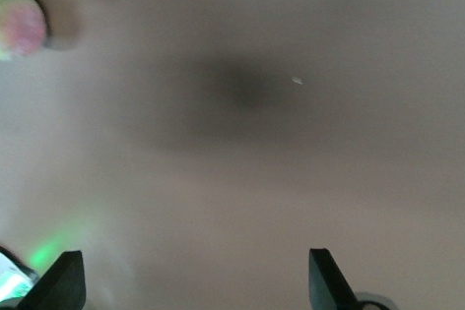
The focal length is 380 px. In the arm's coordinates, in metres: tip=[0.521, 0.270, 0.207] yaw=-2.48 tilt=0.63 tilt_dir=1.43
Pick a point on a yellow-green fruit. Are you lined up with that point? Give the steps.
Yellow-green fruit: at (6, 23)
Spot straight below the gripper: (319, 76)
Gap right in the picture: about -0.310 m
Gap up in the picture: about 0.020 m
Picture right, in the arm's axes = (cos(yaw), sin(yaw)) = (cos(-2.48), sin(-2.48)) = (-0.789, -0.614)
Picture up, in the arm's axes = (-sin(yaw), cos(yaw)) = (0.614, -0.789)
Move = gap right * picture right + gap up * picture up = -0.310 * (-0.789, -0.614) + 0.020 * (0.614, -0.789) = (0.257, 0.175) m
Goal = tip + move = (0.521, 0.270) + (0.257, 0.175) = (0.778, 0.445) m
Length of the move = sqrt(0.257^2 + 0.175^2) = 0.311 m
Lined up (within 0.02 m)? 0.311 >= 0.02, so no
